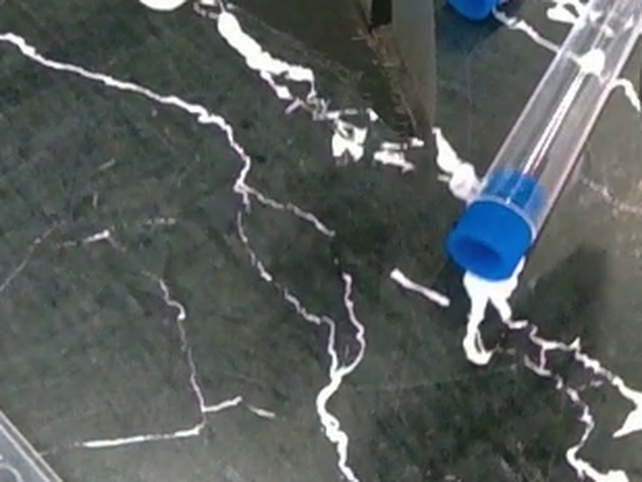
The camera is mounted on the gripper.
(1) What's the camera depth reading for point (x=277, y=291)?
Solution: 6.2 inches
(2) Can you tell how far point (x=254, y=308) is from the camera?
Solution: 6.1 inches
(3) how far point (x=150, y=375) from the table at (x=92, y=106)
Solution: 2.3 inches
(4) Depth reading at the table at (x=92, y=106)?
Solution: 7.2 inches
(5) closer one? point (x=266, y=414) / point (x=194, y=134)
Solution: point (x=266, y=414)
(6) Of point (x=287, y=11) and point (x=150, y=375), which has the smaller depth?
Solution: point (x=287, y=11)
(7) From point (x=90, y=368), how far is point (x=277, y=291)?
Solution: 1.2 inches
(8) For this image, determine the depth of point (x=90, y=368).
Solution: 6.0 inches
